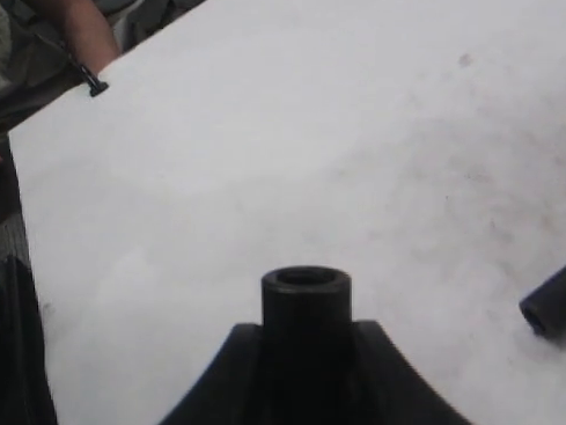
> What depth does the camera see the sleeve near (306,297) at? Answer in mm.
The sleeve near (306,297) sits about 106mm away.
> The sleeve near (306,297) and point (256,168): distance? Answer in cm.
Just about 29.3cm.
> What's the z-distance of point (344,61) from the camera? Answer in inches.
The camera is 17.4in from point (344,61).
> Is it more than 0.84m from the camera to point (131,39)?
Yes.
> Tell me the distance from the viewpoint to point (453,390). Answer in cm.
22.5cm or so.
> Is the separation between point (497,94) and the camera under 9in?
No.
